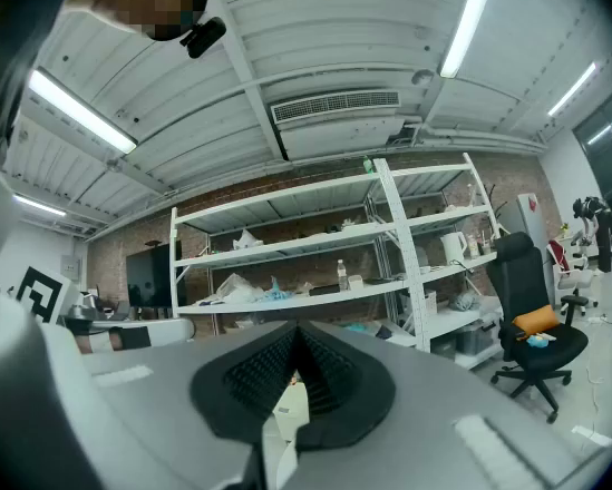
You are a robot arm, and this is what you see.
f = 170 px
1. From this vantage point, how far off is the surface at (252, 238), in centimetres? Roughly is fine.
That's 154 cm.
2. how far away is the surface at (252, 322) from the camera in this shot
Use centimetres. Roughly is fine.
I'd say 115 cm.
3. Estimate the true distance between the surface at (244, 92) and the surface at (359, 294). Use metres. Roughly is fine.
Close to 1.98 m.
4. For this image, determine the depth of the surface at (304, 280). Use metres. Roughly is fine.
The camera is 1.78 m from the surface at (304, 280).
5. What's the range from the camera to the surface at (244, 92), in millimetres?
1171 mm, roughly.
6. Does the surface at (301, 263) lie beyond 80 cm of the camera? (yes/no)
yes
